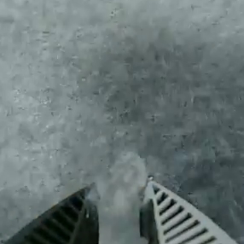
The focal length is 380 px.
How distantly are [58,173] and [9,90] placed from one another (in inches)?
2.70

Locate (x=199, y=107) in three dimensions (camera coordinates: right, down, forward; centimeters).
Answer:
(4.7, -0.8, 23.4)

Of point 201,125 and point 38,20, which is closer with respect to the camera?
point 201,125

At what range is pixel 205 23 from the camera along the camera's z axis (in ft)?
0.861

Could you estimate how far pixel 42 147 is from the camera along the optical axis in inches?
9.05

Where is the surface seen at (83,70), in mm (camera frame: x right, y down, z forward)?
(-25, -34, 253)

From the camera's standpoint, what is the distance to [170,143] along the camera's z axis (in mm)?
224

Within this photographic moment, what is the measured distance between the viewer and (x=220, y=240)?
99mm

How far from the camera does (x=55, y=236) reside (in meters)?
0.106

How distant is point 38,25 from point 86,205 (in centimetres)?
18.4

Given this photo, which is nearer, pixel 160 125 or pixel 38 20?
pixel 160 125

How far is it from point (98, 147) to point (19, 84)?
0.071 meters

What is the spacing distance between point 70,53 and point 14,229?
0.392 ft

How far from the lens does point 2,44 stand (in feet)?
0.882

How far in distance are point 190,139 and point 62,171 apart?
0.077m

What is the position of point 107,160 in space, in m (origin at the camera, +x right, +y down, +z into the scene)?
(-0.008, 0.022, 0.223)

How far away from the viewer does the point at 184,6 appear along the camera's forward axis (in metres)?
0.271

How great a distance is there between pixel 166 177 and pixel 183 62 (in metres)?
0.080

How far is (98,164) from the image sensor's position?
0.222 meters

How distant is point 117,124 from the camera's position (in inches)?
9.17
